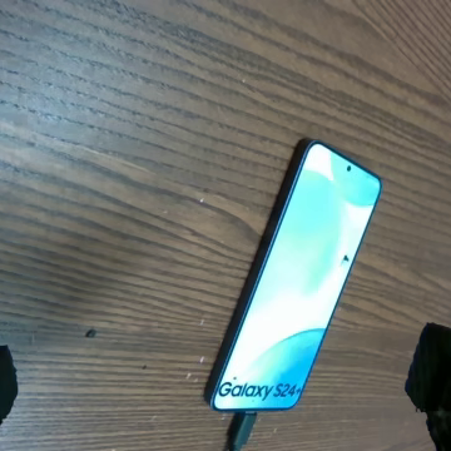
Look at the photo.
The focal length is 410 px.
[request] Report the longest visible dimension of the phone. Answer in millimetres.
[reply] 155 millimeters
